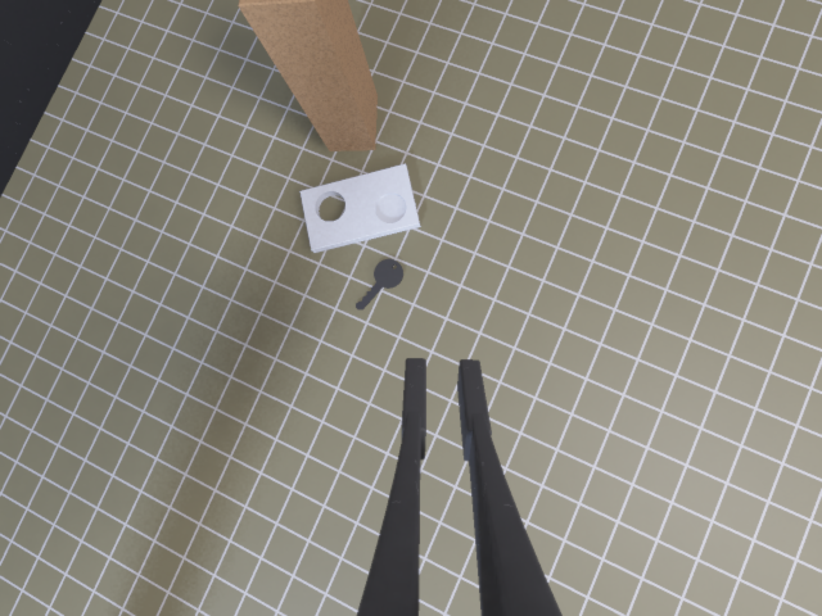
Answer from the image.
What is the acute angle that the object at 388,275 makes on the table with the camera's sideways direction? 57°
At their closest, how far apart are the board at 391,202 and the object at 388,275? 22mm
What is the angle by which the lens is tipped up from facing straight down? 9°
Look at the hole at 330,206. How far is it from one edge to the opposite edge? 28mm
